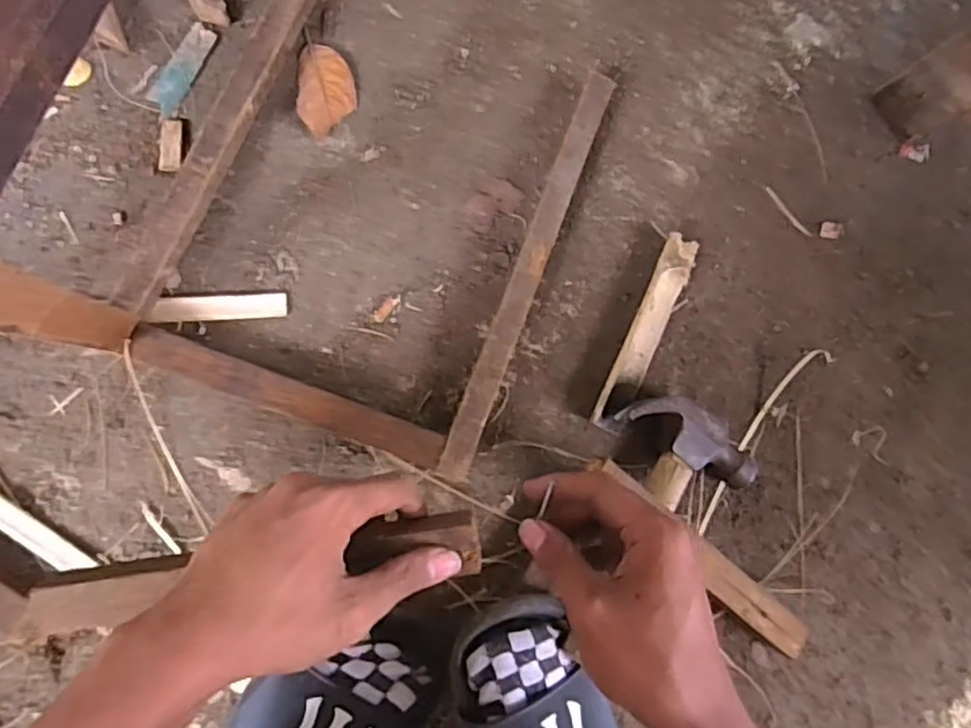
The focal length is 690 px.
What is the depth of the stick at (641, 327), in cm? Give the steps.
Edge pixels: (680, 233), (600, 420)
Physical size ≈ 17.3 cm
Size in pixels = √((680 − 600)² + (420 − 233)²) = 203 px
Distance = focal length × physical size / size in pixels = 690 × 17.3 / 203 = 58.8 cm
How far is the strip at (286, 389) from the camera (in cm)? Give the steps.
Edge pixels: (132, 339), (439, 453)
Physical size ≈ 25.3 cm
Size in pixels = √((439 − 132)² + (453 − 339)²) = 327 px
Distance = focal length × physical size / size in pixels = 690 × 25.3 / 327 = 53.4 cm
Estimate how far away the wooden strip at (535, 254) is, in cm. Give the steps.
Edge pixels: (602, 72), (448, 480)
Physical size ≈ 36.0 cm
Size in pixels = √((602 − 448)² + (480 − 72)²) = 436 px
Distance = focal length × physical size / size in pixels = 690 × 36.0 / 436 = 57.0 cm
